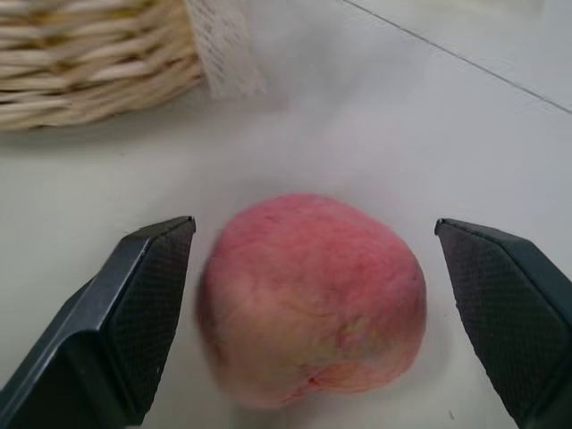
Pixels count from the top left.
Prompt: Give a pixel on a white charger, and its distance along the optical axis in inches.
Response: There isn't a white charger in this view.

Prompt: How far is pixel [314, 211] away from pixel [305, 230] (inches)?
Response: roughly 0.3 inches

